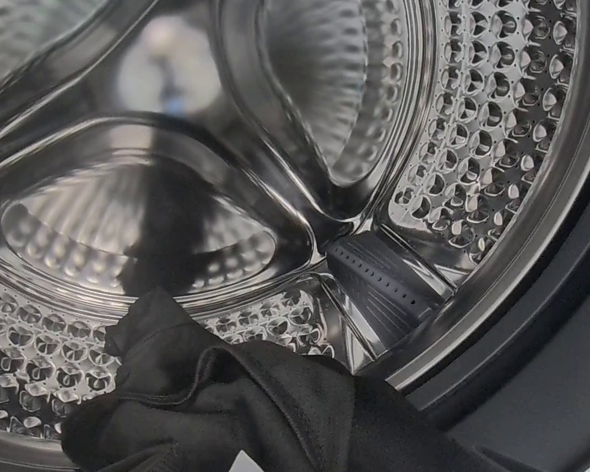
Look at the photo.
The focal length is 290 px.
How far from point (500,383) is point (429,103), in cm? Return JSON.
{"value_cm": 27.3}
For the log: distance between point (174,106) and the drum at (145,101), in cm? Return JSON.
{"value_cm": 2.3}
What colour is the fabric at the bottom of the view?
Black
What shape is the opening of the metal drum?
The opening of the drum is round.
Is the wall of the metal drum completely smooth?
No, the wall of the drum is covered in bumps and holes.
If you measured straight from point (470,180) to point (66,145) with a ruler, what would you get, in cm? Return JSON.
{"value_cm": 34.0}
